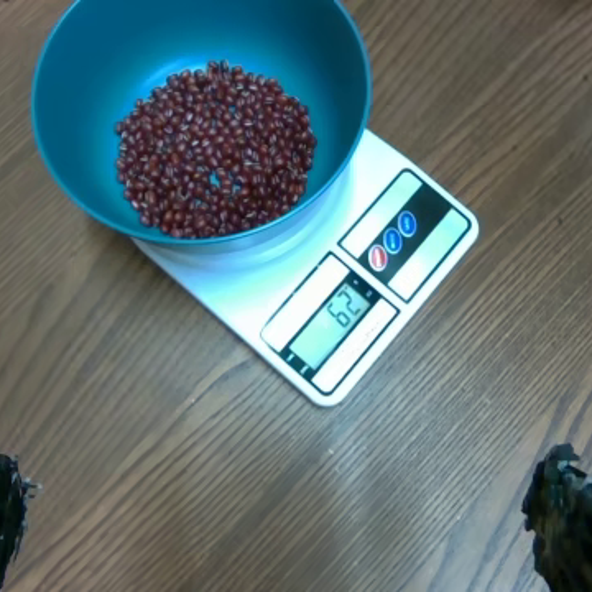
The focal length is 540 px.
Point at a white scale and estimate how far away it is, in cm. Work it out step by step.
Position in the image: (319, 293)
Endpoints: (232, 330), (392, 149)
Apparent span = sqrt((392 - 232)^2 + (330 - 149)^2) = 242 px
True span: about 15.1 cm
Depth = focal length * true span / apparent span = 540 * 15.1 / 242 = 33.7 cm
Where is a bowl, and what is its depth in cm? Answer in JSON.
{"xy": [122, 43], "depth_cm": 30.2}
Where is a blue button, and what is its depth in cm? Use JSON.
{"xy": [392, 239], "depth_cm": 32.4}
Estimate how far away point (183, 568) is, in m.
0.299
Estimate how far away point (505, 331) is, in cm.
32.7
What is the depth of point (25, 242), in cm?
35.2
